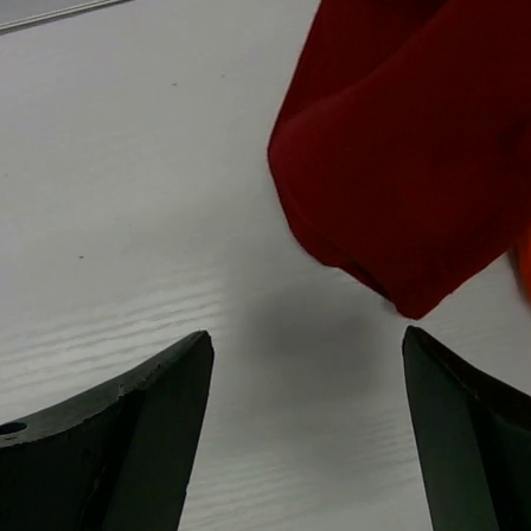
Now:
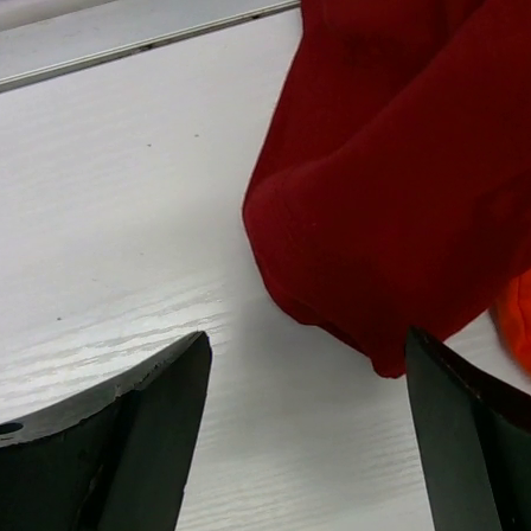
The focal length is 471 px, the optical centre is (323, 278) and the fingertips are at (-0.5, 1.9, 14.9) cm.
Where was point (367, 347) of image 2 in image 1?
[390, 290]
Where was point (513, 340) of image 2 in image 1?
out of view
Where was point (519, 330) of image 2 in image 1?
out of view
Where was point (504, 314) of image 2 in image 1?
[525, 257]
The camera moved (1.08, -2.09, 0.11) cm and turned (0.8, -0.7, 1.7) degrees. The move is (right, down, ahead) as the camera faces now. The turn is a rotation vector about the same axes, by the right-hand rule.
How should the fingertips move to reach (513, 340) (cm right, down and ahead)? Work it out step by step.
In image 1: out of view, so can't triangulate
Depth ≈ 17.5 cm
Right of the camera = (x - centre x) × depth / focal length = (513 - 323) × 17.5 / 471 = 7.1 cm
Down from the camera = (y - centre y) × depth / focal length = (340 - 278) × 17.5 / 471 = 2.3 cm
Offset = (right, down, depth) - fingertips = (7.1, 2.3, 17.5) - (-0.5, 1.9, 14.9) = (7.6, 0.4, 2.6) cm
If I closed now, would that point be between the fingertips? no
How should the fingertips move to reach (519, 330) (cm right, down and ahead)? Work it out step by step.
In image 1: out of view, so can't triangulate
Depth ≈ 17.3 cm
Right of the camera = (x - centre x) × depth / focal length = (519 - 323) × 17.3 / 471 = 7.2 cm
Down from the camera = (y - centre y) × depth / focal length = (330 - 278) × 17.3 / 471 = 1.9 cm
Offset = (right, down, depth) - fingertips = (7.2, 1.9, 17.3) - (-0.5, 1.9, 14.9) = (7.7, 0.0, 2.4) cm
If I closed now, would that point be between the fingertips? no
